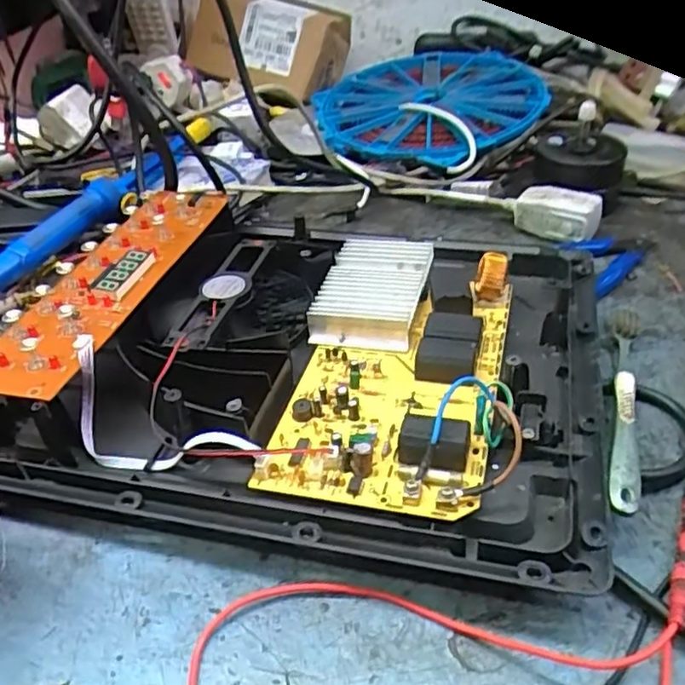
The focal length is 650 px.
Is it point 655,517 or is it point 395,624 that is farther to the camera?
point 655,517

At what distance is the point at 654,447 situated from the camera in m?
0.381

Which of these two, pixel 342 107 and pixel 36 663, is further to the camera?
pixel 342 107

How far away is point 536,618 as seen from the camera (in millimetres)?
307

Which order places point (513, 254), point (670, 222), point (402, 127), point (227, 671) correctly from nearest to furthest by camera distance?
point (227, 671) → point (513, 254) → point (670, 222) → point (402, 127)

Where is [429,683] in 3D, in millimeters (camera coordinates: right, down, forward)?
(39, 151, 288)

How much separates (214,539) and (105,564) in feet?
0.192

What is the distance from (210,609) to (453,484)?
13.6 centimetres

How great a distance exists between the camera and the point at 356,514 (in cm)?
33.1

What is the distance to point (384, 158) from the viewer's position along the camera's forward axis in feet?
2.165

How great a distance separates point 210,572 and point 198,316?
181 mm

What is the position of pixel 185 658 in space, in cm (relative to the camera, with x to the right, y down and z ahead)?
(-7.3, 14.6, 30.1)

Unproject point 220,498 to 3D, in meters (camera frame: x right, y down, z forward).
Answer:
(-0.065, 0.083, 0.347)

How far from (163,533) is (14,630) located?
0.082m

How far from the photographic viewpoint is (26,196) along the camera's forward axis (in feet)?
2.162

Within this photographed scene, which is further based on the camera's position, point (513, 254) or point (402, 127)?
point (402, 127)

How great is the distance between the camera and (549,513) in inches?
13.49

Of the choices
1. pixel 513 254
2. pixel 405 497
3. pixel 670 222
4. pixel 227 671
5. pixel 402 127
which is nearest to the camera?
pixel 227 671

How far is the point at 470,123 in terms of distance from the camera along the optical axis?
0.645m

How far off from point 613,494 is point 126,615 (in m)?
0.249

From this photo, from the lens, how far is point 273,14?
0.696 metres

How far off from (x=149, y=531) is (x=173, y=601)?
1.90 inches

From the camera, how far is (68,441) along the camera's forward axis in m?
0.391
